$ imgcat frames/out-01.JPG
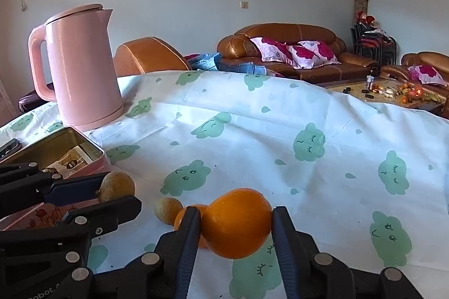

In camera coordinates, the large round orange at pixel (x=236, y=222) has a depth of 10.9 centimeters.
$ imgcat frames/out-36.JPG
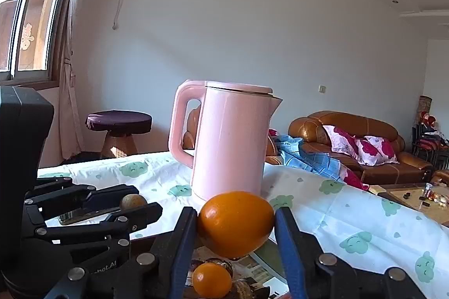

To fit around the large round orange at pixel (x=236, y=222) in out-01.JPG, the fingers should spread 3.9 centimeters.
